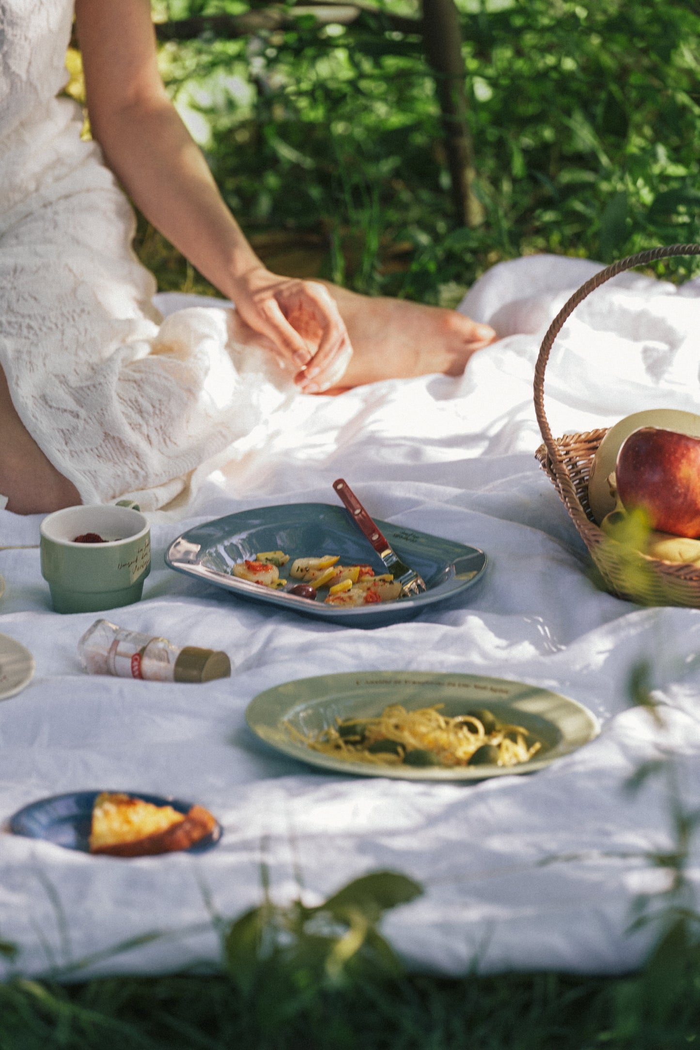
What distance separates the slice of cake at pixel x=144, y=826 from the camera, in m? ~1.030 m
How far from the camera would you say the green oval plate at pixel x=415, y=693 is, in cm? ~115.6 cm
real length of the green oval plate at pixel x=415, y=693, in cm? ~25.4 cm
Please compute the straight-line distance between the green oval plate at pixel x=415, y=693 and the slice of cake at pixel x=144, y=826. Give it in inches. ~9.2 in
